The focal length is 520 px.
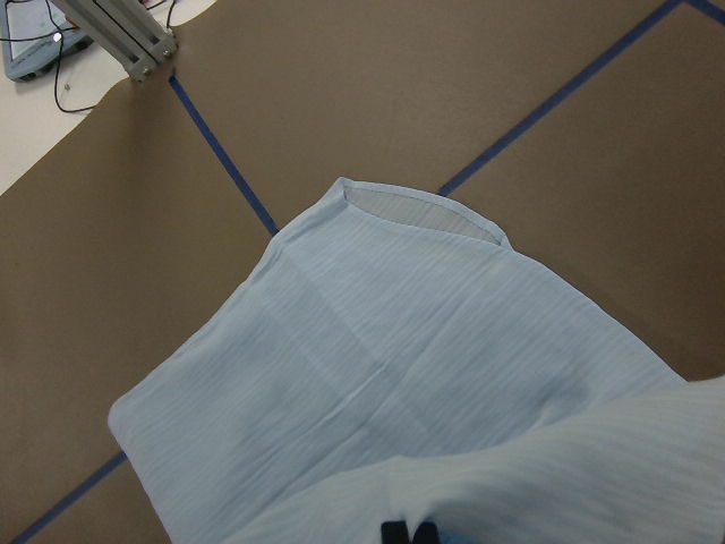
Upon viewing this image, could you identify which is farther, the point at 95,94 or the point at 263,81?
the point at 95,94

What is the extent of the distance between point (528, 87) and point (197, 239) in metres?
0.343

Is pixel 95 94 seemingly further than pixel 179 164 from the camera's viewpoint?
Yes

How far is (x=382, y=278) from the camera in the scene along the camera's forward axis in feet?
1.432

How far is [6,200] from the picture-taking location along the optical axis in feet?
2.160

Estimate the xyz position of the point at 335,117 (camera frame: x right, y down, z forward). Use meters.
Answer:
(-0.028, -0.151, 0.516)

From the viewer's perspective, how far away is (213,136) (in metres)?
0.566

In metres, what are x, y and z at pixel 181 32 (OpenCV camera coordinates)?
(-0.222, -0.290, 0.638)

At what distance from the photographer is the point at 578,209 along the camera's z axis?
1.318 ft

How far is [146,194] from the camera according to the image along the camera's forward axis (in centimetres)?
57.4

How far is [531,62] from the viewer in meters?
0.457

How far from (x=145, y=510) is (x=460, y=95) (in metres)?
0.458

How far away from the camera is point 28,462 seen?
511mm

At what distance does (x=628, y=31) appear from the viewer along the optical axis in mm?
436

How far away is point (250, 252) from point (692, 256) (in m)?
0.363

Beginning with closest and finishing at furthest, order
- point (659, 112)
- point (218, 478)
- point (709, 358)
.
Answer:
point (709, 358)
point (659, 112)
point (218, 478)

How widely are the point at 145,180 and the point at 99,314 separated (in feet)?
0.504

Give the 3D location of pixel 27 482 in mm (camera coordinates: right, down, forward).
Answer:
(-325, 205, 504)

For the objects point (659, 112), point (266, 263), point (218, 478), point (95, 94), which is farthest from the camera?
point (95, 94)

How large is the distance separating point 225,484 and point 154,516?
2.97 inches

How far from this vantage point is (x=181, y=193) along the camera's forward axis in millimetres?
556

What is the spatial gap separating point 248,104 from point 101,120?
0.697 feet

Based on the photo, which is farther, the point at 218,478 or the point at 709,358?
the point at 218,478
